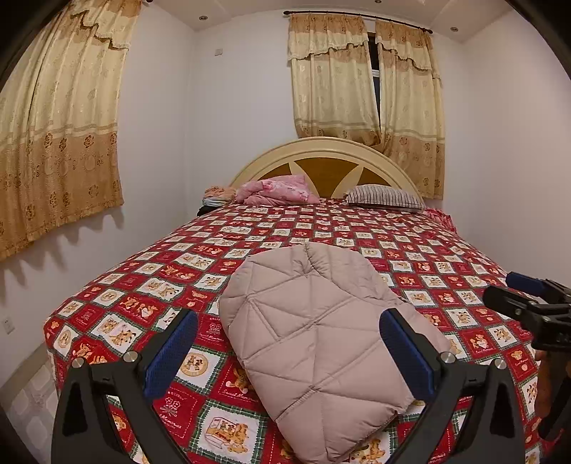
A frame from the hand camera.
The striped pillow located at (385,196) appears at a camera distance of 1.3 metres.
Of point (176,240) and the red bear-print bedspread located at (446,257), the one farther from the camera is point (176,240).
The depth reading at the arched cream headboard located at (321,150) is 1.6 metres.
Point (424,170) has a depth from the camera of 1.5 metres.
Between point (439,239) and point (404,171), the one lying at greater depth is point (404,171).
